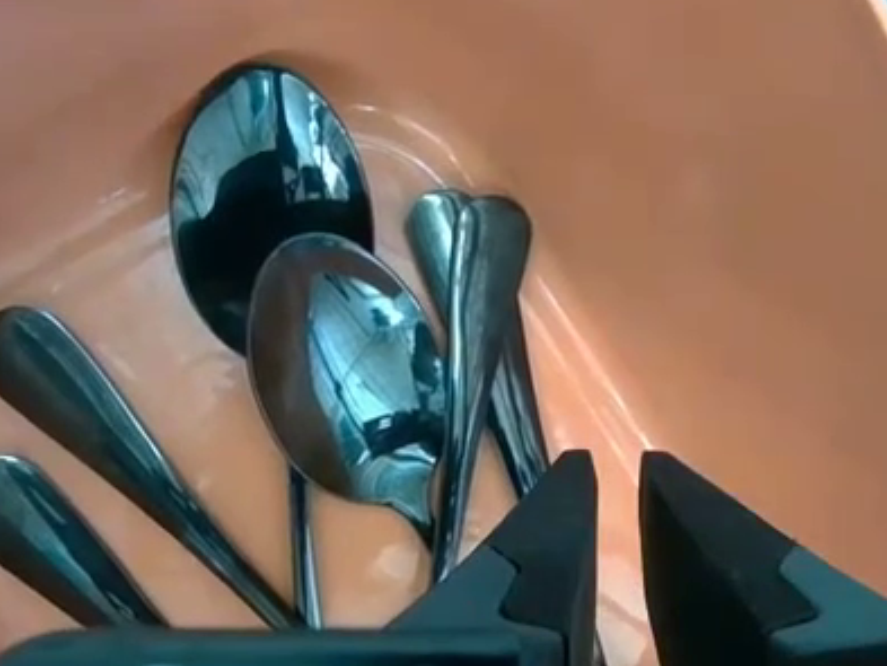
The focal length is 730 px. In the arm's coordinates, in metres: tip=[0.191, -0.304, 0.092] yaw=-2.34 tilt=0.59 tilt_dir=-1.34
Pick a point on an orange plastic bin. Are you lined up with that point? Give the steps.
Orange plastic bin: pixel (788, 244)
Spot straight below the gripper: (477, 472)
Gap right in the picture ~ 0.036 m
Gap up in the picture ~ 0.042 m
Picture right, in the arm's axes = (cos(yaw), sin(yaw)) = (cos(-2.34), sin(-2.34)) = (-0.696, -0.718)
Picture up, in the arm's axes = (-sin(yaw), cos(yaw)) = (0.718, -0.696)
Move = gap right * picture right + gap up * picture up = 0.036 * (-0.696, -0.718) + 0.042 * (0.718, -0.696) = (0.005, -0.055) m
Goal = tip + move = (0.191, -0.304) + (0.005, -0.055) = (0.196, -0.359) m
Distance to move = sqrt(0.005**2 + (-0.055)**2) = 0.055 m
Lined up (within 0.02 m)? 0.055 >= 0.02, so no
